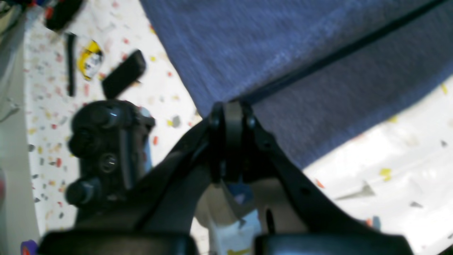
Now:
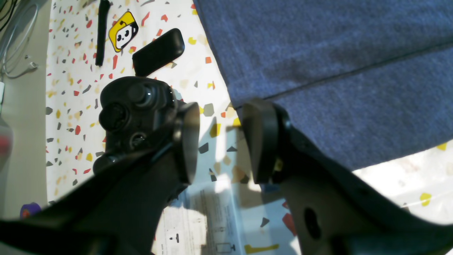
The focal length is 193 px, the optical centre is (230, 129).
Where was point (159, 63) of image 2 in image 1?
[125, 84]
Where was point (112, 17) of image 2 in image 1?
[78, 49]
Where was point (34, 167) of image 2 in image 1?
[25, 206]
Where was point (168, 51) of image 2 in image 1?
[132, 71]
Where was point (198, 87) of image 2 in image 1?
[163, 102]
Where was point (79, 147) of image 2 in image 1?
[61, 179]
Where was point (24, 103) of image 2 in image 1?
[9, 145]
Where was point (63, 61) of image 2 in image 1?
[40, 97]
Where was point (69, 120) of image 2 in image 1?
[50, 154]
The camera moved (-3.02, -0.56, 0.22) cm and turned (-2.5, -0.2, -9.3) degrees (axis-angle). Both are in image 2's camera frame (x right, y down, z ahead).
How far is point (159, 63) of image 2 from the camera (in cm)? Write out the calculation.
In image 1: (125, 84)
Lens distortion: small
Corrected for the turn = (125, 84) rotated by (2.5, 0.2, 9.3) degrees = (134, 59)
Parallax in x = 134 − 159 = -25 px
Pixels from centre = 134 − 230 = -96 px
Depth = (focal length × move right − pixels from centre × move ahead) ÷ parallax = (193 × (-3.02) − (-96) × 0.22) ÷ (-25) = (-582.86 − (-21.12)) ÷ (-25) = -561.74 ÷ (-25) = 22.5 cm
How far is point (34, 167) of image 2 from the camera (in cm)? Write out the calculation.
In image 1: (25, 206)
Lens distortion: too large to triangulate
Estimated depth ≈ 31.1 cm
